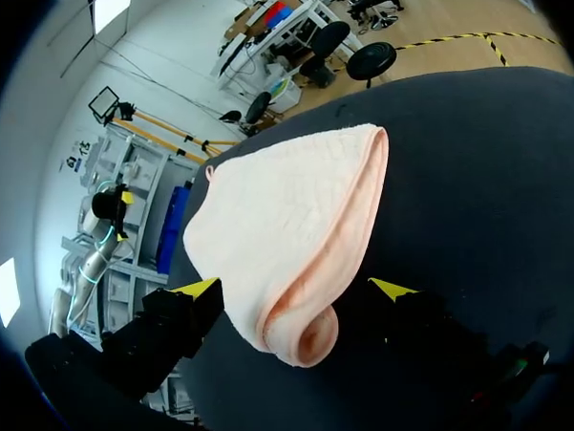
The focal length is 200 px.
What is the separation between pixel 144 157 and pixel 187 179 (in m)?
0.587

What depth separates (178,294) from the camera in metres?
0.075

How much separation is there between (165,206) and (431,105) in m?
2.379

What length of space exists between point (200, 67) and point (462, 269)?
2975 mm

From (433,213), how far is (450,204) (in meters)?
0.015

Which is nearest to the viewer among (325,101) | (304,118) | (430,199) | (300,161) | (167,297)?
(167,297)

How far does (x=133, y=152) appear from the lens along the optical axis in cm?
161.8

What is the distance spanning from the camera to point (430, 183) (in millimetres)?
119

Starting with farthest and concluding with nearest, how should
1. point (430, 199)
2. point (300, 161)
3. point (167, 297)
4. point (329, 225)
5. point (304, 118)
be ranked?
point (304, 118)
point (300, 161)
point (329, 225)
point (430, 199)
point (167, 297)

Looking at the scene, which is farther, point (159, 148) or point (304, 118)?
point (159, 148)

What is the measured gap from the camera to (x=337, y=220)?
15.6 centimetres

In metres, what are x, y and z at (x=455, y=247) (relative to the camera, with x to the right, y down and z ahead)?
(0.107, 0.021, 0.095)

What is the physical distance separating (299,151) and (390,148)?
0.351 ft

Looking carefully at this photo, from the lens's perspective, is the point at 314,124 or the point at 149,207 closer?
the point at 314,124

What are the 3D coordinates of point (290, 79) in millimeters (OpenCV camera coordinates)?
(25, -1477, 1837)

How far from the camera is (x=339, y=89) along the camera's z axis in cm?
144.8

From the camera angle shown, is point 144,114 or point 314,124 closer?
point 314,124

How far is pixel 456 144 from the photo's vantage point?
0.347 ft

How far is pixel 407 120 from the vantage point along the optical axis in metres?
0.145

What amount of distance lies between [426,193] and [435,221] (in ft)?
0.073

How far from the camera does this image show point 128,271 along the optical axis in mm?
1473

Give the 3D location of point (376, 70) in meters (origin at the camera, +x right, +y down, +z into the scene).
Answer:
(0.425, -0.704, 0.714)

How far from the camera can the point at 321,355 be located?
12.5 centimetres
